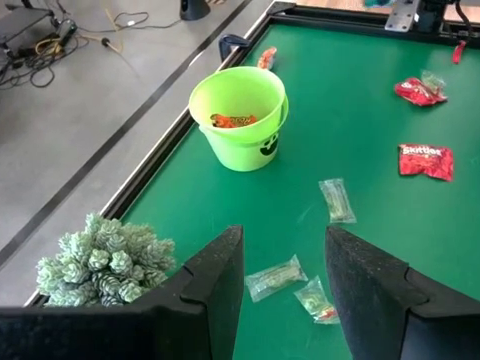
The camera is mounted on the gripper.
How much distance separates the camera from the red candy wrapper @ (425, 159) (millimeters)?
Around 509 millimeters
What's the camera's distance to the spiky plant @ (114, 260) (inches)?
Around 12.8 inches
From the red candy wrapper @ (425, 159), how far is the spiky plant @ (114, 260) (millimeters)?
Around 464 millimeters
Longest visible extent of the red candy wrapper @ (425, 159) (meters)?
Around 0.081 meters
